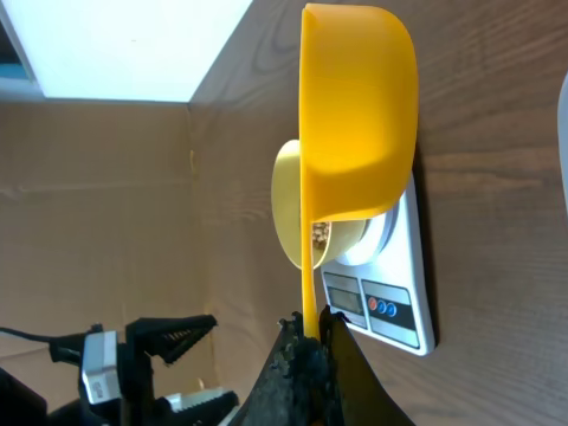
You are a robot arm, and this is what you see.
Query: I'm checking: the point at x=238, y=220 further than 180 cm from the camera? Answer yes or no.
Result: No
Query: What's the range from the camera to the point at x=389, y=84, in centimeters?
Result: 10.1 cm
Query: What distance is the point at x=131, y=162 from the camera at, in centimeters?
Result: 103.5 cm
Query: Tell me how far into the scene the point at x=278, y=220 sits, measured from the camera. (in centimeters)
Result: 40.0 cm
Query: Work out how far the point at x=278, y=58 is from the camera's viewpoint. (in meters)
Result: 0.541 m
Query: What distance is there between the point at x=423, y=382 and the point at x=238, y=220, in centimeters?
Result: 50.2 cm
